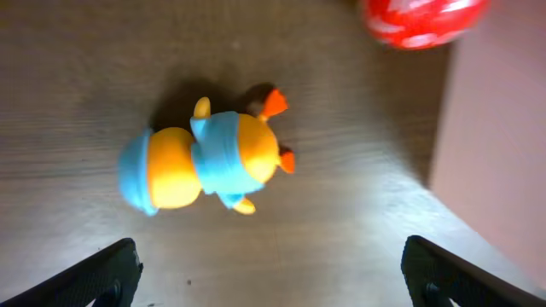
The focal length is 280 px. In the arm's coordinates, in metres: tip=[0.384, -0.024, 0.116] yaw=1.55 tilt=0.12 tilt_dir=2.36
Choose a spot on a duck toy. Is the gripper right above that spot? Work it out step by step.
Duck toy: pixel (223, 160)
Where the gripper would land: (261, 162)
Gap right in the image ≈ -0.023 m
Gap up in the image ≈ 0.003 m
Image right, in the arm's axes = (cos(yaw), sin(yaw)) = (cos(1.55), sin(1.55)) = (0.021, 1.000)
Image up, in the arm's axes = (-sin(yaw), cos(yaw)) = (-1.000, 0.021)
Move = gap right × image right + gap up × image up = -0.023 × (0.021, 1.000) + 0.003 × (-1.000, 0.021) = (-0.003, -0.023) m
New position = tip + move = (0.384, -0.024) + (-0.003, -0.023) = (0.381, -0.047) m
Distance to move = √((-0.003)² + (-0.023)²) = 0.023 m
Lined up (within 0.02 m)? 0.023 ≥ 0.02, so no
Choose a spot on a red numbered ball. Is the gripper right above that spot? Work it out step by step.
Red numbered ball: pixel (412, 24)
Where the gripper would land: (261, 162)
Gap right in the image ≈ 0.076 m
Gap up in the image ≈ 0.079 m
Image right, in the arm's axes = (cos(yaw), sin(yaw)) = (cos(1.55), sin(1.55)) = (0.021, 1.000)
Image up, in the arm's axes = (-sin(yaw), cos(yaw)) = (-1.000, 0.021)
Move = gap right × image right + gap up × image up = 0.076 × (0.021, 1.000) + 0.079 × (-1.000, 0.021) = (-0.077, 0.078) m
New position = tip + move = (0.384, -0.024) + (-0.077, 0.078) = (0.307, 0.054) m
Distance to move = √((-0.077)² + 0.078²) = 0.110 m
Lined up (within 0.02 m)? 0.110 ≥ 0.02, so no
